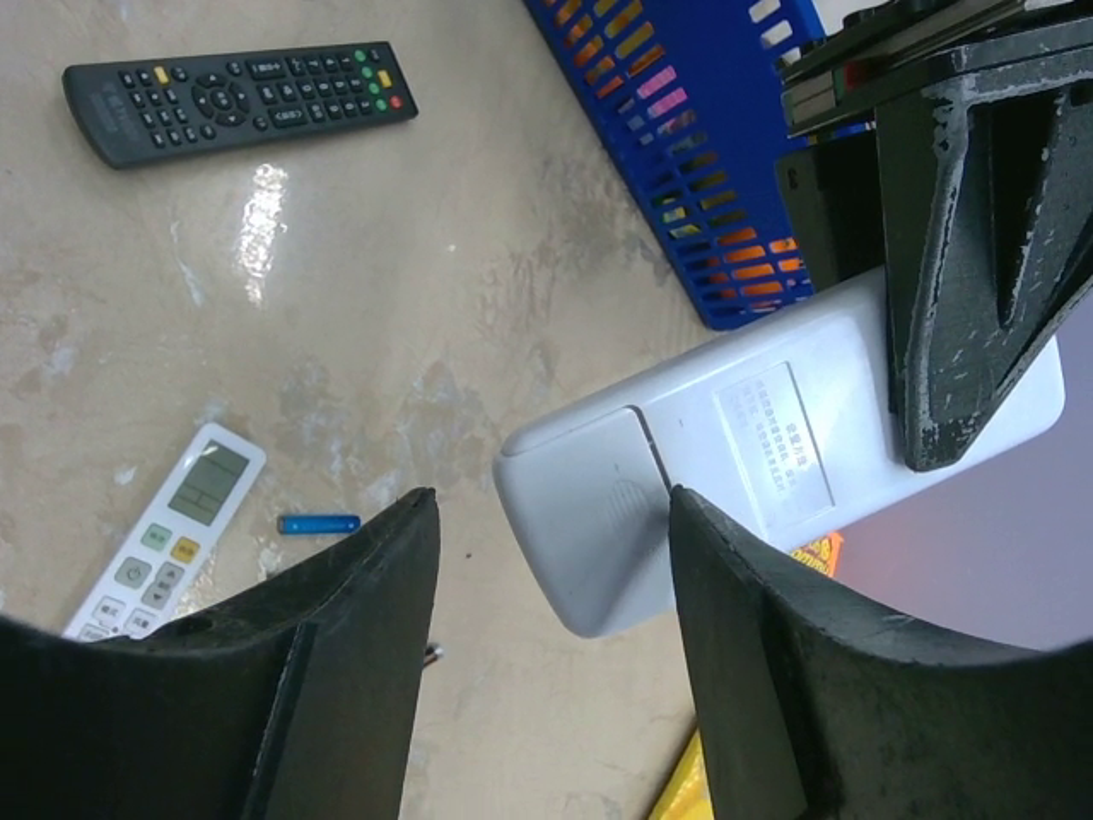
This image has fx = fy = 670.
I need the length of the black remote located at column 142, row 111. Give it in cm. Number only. 18.0
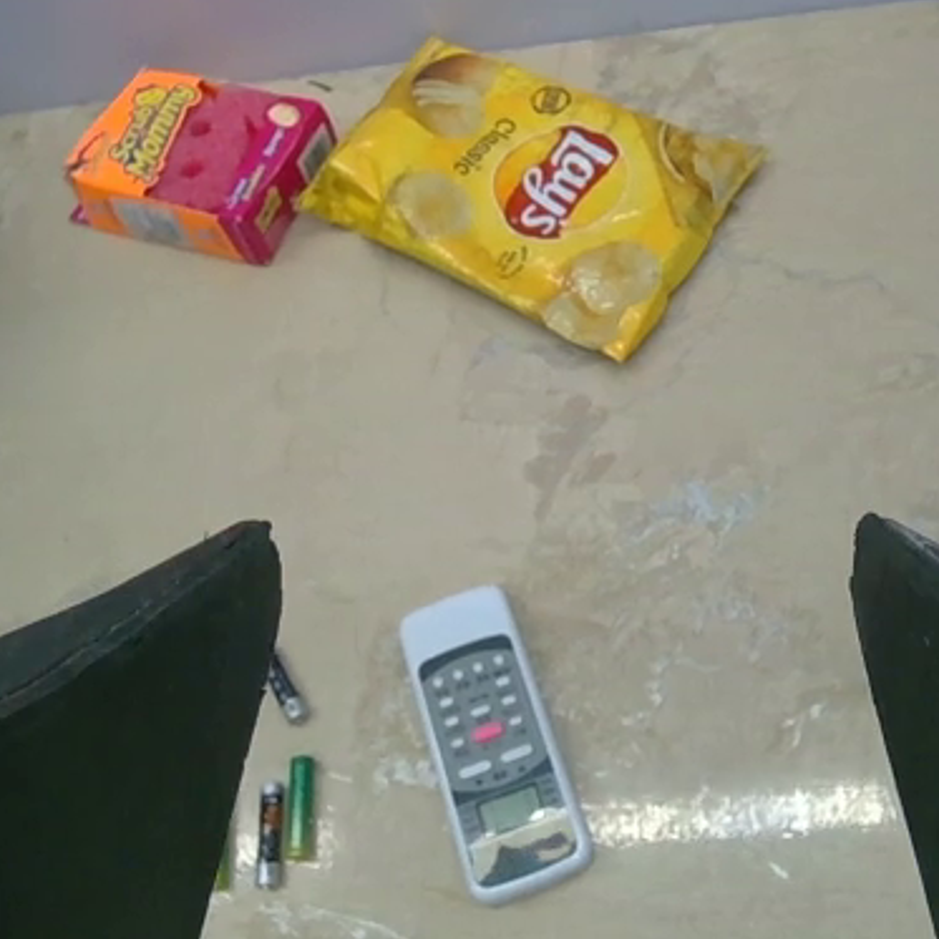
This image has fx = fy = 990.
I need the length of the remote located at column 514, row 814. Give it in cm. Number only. 13.3
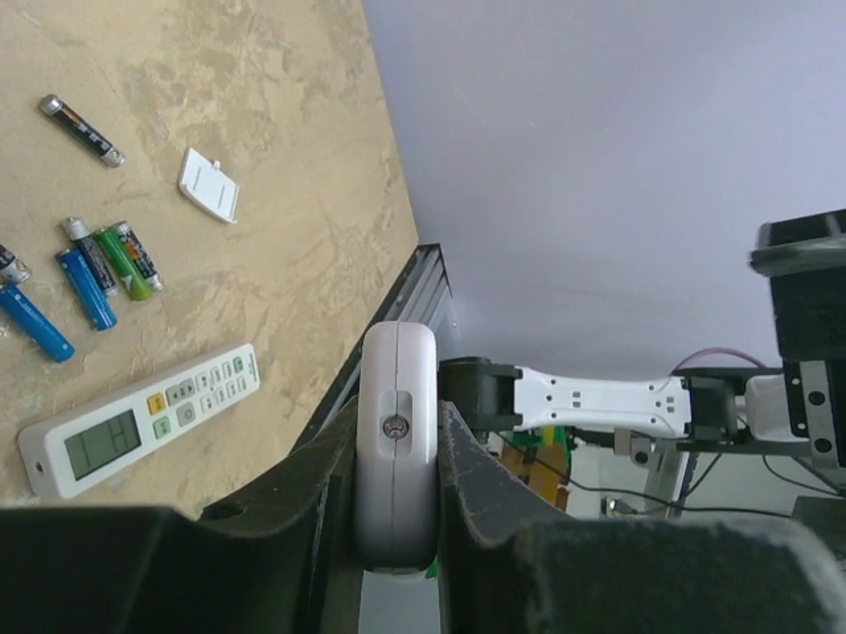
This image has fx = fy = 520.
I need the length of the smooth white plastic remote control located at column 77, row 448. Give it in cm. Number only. 14.5
